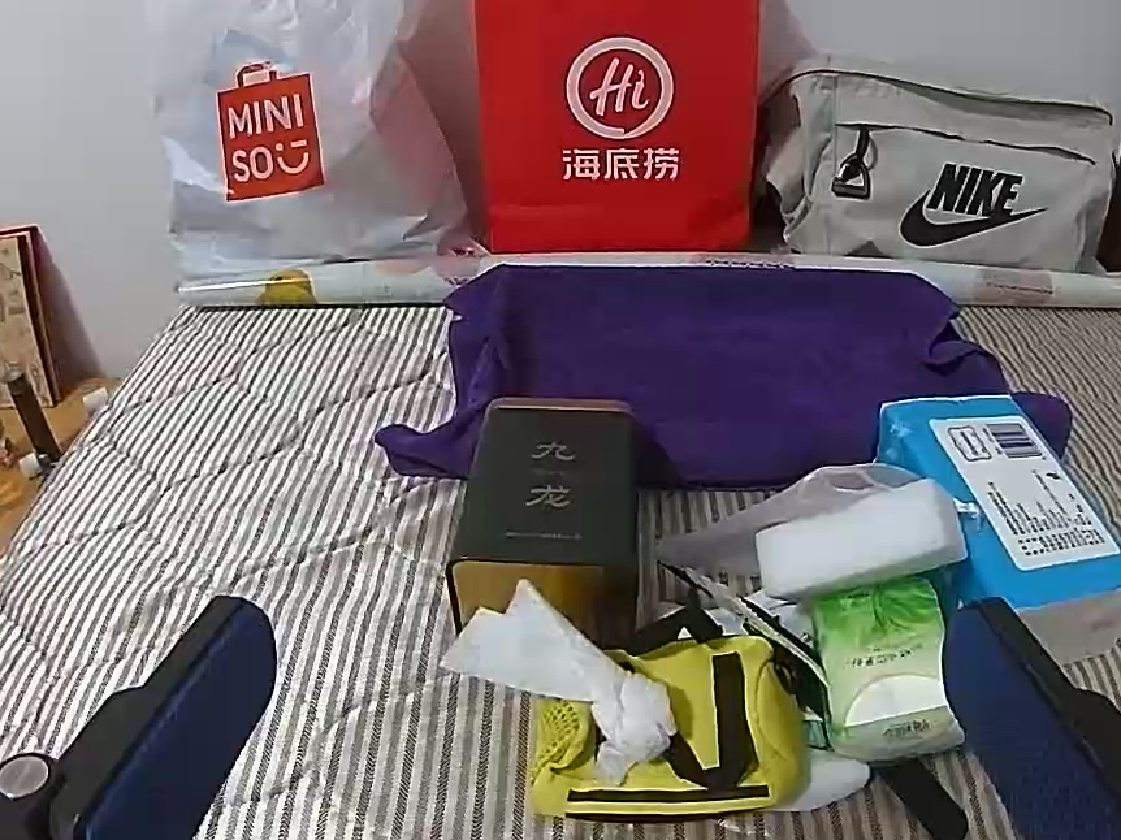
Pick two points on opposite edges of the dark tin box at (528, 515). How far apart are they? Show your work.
Actual span ≈ 7.8 cm
Edge pixels: (460, 509), (639, 527)
Span in pixels = √((639 - 460)² + (527 - 509)²) = 180 px
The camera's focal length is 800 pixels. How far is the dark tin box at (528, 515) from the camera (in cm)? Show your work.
Depth = focal length × actual span / span in pixels = 800 × 7.8 / 180 = 34.7 cm
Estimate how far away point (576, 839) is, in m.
0.272
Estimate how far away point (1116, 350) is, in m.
0.594
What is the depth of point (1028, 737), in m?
0.080
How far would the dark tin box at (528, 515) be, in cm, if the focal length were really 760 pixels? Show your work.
Depth = focal length × actual span / span in pixels = 760 × 7.8 / 180 = 32.9 cm
